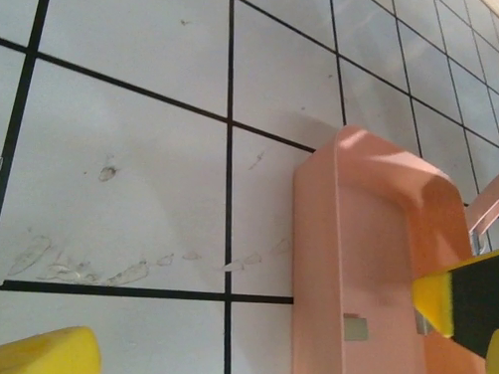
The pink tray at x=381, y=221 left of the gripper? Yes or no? no
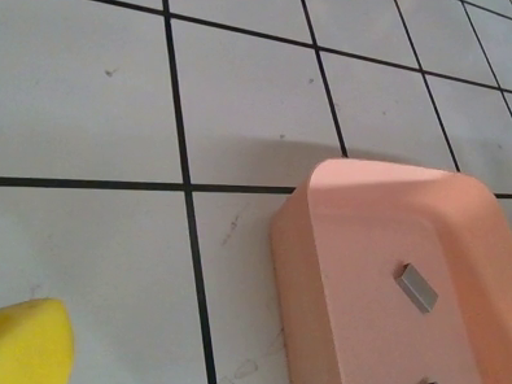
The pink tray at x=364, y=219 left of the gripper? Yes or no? no
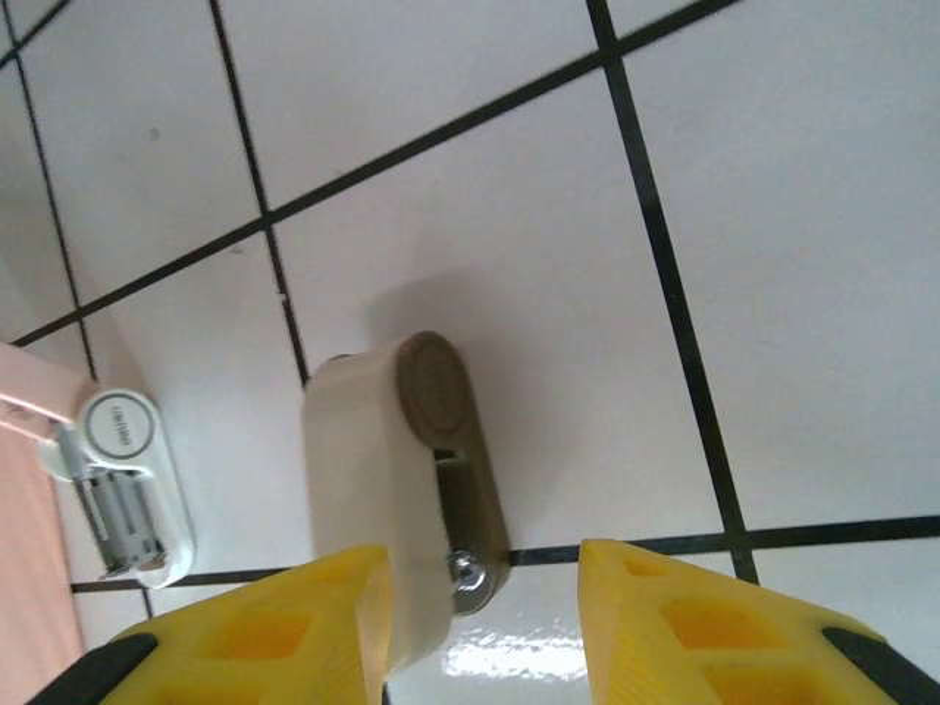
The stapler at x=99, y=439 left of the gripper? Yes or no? yes
